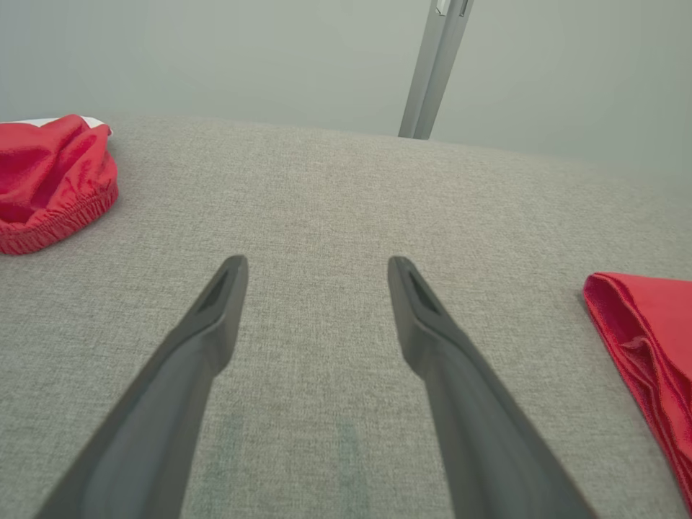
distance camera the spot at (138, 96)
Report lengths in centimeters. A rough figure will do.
56 centimeters
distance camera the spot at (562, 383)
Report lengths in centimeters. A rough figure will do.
18 centimeters
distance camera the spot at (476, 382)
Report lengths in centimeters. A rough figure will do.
7 centimeters
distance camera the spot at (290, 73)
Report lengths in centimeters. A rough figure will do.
57 centimeters
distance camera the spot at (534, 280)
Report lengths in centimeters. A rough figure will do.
23 centimeters
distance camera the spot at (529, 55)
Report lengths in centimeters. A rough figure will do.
61 centimeters
